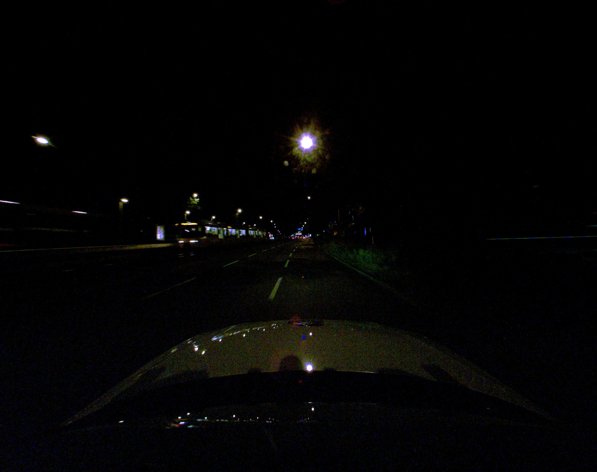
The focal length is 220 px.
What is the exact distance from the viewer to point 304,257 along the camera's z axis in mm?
16334

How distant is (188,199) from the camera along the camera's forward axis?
48.4 metres

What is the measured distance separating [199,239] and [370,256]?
21353 millimetres

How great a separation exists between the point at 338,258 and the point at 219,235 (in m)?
21.7

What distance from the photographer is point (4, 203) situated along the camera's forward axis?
39.8ft

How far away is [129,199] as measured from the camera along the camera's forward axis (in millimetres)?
34982

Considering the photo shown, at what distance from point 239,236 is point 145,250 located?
18.3 metres

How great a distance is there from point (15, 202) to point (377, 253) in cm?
1947

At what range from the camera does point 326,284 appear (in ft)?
23.1

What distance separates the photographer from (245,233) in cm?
4372

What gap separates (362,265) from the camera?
9.84m

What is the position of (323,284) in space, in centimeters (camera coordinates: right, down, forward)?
(65, 157, 706)

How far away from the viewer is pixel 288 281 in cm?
767

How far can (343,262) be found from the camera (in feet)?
40.5

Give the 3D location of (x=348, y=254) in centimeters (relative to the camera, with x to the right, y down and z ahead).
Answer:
(275, 120, 1348)

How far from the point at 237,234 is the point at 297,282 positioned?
3288cm

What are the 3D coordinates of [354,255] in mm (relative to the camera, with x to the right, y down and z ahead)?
(2974, 1182, 12868)
